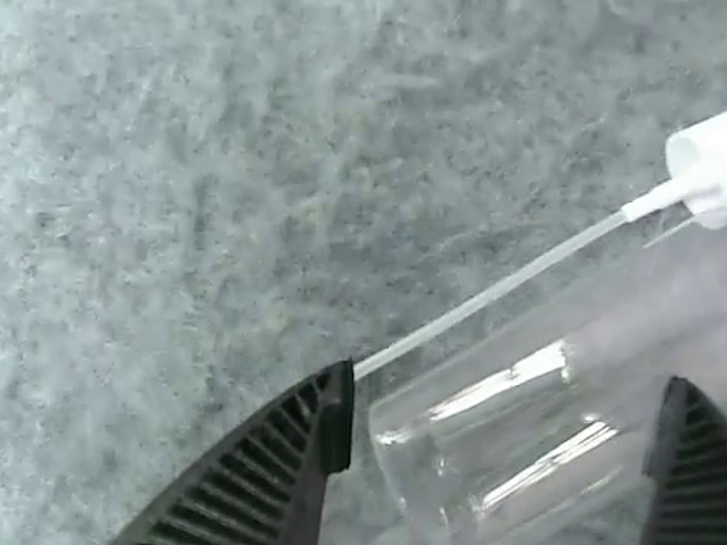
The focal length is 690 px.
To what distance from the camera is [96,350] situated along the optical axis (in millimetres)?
201

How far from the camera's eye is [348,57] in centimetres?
20.1

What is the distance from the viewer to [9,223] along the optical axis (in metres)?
0.222

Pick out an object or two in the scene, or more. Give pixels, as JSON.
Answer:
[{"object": "clear bottle", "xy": [613, 382]}]

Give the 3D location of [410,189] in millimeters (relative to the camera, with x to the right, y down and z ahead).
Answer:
(13, -22, 184)

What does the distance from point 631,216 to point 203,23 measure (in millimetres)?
143

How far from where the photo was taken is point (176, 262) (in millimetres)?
200

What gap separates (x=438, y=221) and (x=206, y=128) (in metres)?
0.078

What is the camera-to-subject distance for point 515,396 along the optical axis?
6.07 inches

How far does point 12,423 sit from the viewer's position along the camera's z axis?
0.204m

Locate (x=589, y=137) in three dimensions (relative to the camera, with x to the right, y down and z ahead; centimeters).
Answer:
(5.8, -3.5, 17.3)

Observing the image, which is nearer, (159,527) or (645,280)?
(159,527)

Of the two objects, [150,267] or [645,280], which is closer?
[645,280]

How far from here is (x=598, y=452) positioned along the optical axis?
0.483 feet

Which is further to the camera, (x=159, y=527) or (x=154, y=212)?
(x=154, y=212)

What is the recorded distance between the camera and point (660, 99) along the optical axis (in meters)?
0.170

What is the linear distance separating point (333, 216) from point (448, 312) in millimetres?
43

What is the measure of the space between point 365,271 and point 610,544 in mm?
88
